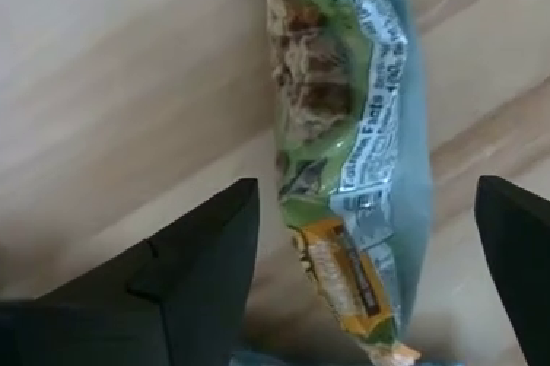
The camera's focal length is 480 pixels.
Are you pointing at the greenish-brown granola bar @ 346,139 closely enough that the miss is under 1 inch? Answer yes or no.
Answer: yes
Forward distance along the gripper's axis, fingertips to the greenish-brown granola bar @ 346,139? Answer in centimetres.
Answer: The greenish-brown granola bar @ 346,139 is 1.0 centimetres ahead.
